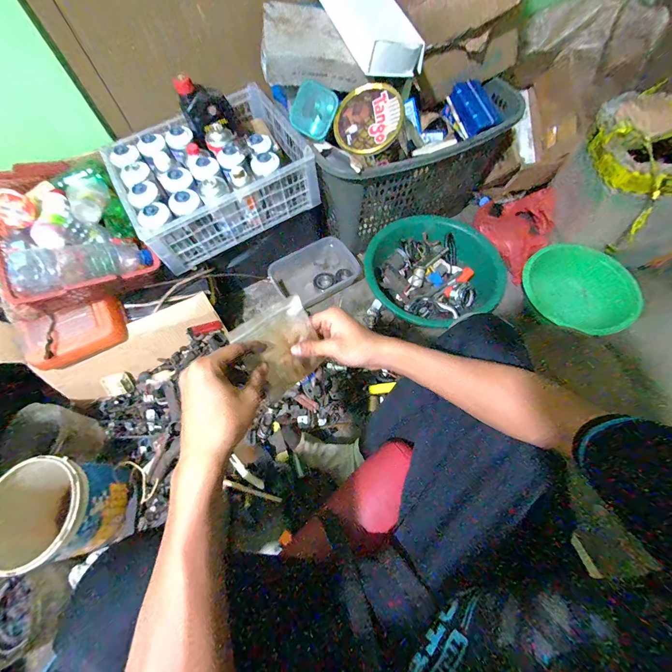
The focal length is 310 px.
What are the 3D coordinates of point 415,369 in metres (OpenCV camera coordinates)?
(0.102, 0.042, 0.396)

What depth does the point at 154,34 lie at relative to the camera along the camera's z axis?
68.1 centimetres

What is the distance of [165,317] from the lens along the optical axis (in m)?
0.758

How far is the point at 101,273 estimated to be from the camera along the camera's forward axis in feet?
2.114

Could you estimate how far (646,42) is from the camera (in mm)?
849

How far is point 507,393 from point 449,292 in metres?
0.527

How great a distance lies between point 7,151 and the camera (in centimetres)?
69.7

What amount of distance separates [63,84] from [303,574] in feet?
3.332

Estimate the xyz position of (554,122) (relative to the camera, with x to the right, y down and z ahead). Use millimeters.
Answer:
(697, -680, 985)

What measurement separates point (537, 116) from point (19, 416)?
1.689 meters

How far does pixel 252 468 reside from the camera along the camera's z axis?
0.676 meters

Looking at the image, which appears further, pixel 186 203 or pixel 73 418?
pixel 73 418

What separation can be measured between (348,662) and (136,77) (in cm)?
112.0

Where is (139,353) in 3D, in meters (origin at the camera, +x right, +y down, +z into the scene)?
(-0.491, 0.044, 0.775)

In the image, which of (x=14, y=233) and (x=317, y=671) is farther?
(x=14, y=233)

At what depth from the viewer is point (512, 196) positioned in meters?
0.978

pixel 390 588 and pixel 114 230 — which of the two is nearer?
pixel 390 588

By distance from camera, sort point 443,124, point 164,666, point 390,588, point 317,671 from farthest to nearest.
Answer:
point 443,124 → point 390,588 → point 317,671 → point 164,666

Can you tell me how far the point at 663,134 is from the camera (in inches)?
28.76

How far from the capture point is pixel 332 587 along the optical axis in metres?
0.380

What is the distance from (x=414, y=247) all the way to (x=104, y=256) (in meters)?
0.759

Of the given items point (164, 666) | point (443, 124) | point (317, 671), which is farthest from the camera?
point (443, 124)

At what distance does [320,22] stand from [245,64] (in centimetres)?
20.3
